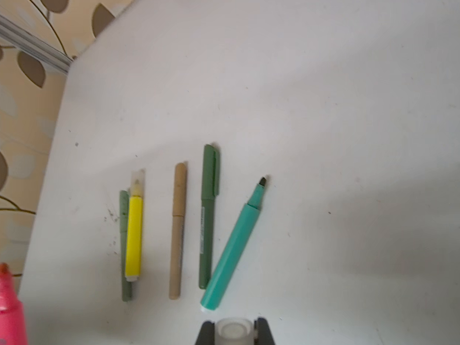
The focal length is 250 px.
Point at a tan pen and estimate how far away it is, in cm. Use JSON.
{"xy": [178, 232], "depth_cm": 26.3}
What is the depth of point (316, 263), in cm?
18.3
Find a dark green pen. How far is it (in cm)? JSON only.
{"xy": [207, 217], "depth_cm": 24.7}
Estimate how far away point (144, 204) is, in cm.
32.2
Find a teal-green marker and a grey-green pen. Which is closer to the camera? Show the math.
Teal-green marker: at (235, 255), depth ~ 21.5 cm
Grey-green pen: at (124, 247), depth ~ 30.9 cm
Comparison: 21.5 < 30.9
Closer to the camera: teal-green marker
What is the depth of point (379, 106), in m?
0.185
